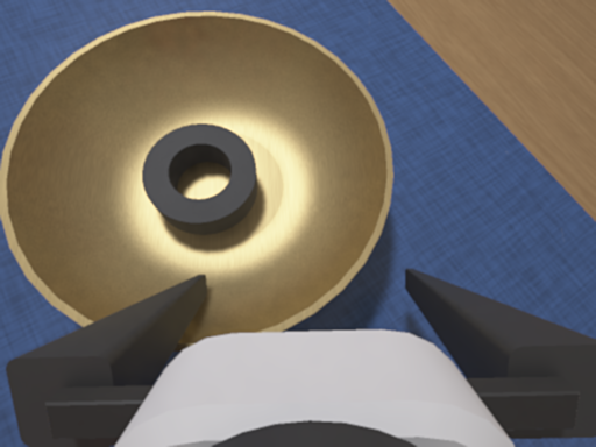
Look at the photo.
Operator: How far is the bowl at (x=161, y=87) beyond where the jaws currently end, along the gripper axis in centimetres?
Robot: 5.5 centimeters
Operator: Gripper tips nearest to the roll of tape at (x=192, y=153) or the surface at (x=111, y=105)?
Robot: The roll of tape at (x=192, y=153)
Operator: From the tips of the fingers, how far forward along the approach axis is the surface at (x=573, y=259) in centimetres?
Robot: 4.1 centimeters
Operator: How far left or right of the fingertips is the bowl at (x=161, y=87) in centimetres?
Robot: 8.4 centimeters left
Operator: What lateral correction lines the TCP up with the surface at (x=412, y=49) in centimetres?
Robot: 7.9 centimeters right
